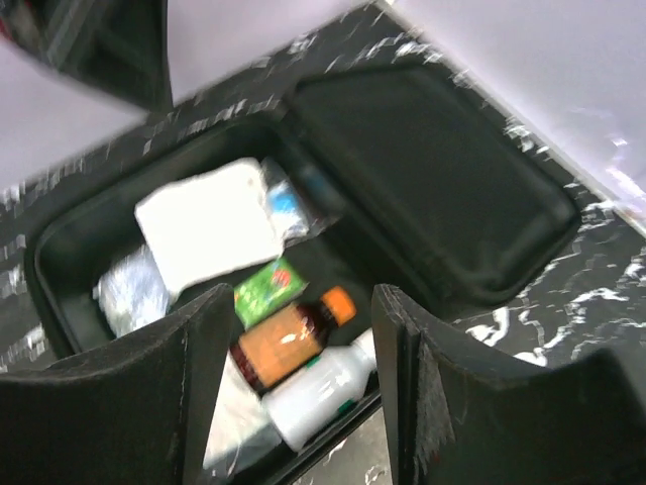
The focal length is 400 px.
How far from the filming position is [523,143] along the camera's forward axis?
16.87 inches

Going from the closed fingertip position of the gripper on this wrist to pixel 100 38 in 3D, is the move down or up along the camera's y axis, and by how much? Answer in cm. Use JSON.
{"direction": "up", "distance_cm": 10.4}

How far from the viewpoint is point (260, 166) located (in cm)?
38.5

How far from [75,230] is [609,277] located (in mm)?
472

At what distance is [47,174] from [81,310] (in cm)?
19.0

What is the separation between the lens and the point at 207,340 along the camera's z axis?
4.43 inches

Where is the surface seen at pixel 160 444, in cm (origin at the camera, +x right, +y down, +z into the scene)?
(-3.3, 4.0, 7.9)

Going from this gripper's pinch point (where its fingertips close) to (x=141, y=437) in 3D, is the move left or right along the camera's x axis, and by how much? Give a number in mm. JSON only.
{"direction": "left", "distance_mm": 24}

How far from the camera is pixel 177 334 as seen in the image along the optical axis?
92mm

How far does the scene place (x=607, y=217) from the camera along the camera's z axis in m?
0.394

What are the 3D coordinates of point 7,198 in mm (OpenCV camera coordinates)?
(-325, -49, 404)

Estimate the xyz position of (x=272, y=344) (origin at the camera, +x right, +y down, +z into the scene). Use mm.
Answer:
(-39, 73, 296)

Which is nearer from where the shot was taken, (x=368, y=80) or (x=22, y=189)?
(x=368, y=80)

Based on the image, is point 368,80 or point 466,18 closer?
point 368,80

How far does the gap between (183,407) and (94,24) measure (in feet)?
0.501

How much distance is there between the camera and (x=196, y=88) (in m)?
0.459

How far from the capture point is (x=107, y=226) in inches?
13.16

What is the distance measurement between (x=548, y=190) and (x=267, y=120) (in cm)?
26.5

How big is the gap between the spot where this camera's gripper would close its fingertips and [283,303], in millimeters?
192

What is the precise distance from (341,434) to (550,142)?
0.378m

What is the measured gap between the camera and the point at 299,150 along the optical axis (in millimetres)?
327

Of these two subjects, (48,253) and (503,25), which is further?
(503,25)

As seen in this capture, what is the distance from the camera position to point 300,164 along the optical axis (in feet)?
1.104

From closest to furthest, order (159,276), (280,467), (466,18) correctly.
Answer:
1. (280,467)
2. (159,276)
3. (466,18)

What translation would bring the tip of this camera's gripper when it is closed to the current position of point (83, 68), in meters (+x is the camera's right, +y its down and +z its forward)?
(-0.094, -0.092, 0.017)

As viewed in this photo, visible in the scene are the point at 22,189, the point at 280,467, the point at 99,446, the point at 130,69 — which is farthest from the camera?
the point at 22,189

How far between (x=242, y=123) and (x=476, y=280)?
0.746ft
